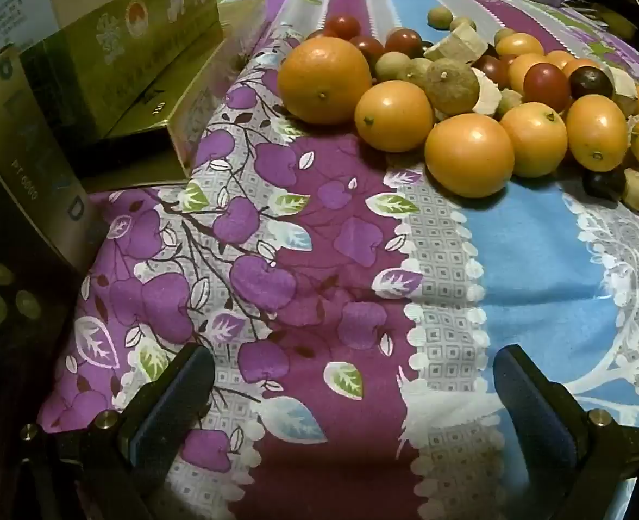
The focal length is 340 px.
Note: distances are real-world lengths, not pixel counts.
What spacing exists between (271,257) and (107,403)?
8.2 cm

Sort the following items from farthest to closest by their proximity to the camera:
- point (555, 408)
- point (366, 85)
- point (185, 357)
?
point (366, 85)
point (185, 357)
point (555, 408)

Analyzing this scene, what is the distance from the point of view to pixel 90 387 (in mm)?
96

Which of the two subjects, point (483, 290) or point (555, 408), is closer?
point (555, 408)

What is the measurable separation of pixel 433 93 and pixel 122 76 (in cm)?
13.9

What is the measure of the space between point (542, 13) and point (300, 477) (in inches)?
21.62

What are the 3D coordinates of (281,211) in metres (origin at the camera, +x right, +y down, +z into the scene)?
(-0.014, -0.018, 0.124)

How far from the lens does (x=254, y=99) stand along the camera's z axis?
15.1cm

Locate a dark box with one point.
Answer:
[20, 173]

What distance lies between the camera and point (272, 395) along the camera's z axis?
9.3 centimetres

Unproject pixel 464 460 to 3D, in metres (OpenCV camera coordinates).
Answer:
(0.039, 0.056, 0.075)

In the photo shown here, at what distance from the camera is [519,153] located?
123mm

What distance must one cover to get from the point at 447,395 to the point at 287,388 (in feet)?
0.16

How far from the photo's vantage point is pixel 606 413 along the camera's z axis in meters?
0.05

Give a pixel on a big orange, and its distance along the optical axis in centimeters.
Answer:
(325, 81), 13.1 centimeters

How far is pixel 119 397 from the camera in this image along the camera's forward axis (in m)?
0.10

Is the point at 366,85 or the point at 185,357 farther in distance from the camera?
the point at 366,85

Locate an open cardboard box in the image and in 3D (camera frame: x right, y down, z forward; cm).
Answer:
(161, 108), at (-6.9, -6.3, 12.1)

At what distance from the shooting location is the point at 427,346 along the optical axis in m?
0.10

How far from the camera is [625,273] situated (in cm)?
9.9
